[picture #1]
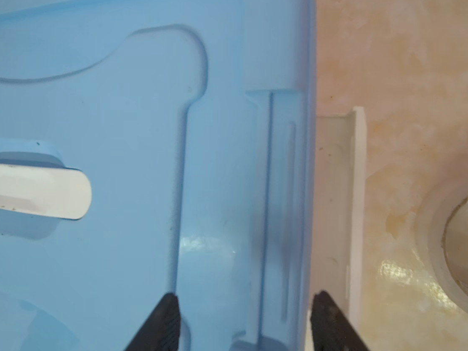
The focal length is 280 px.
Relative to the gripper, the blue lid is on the left.
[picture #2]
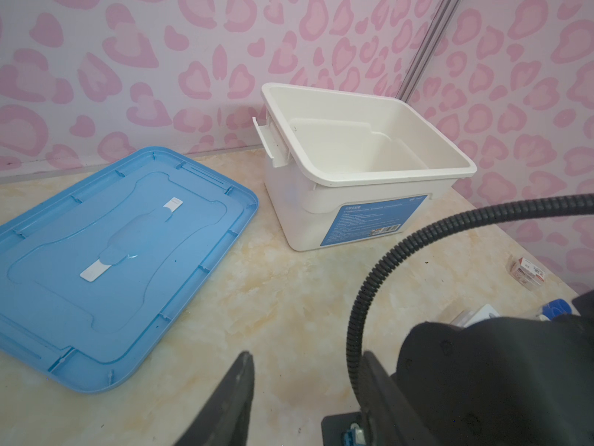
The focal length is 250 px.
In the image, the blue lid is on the left.
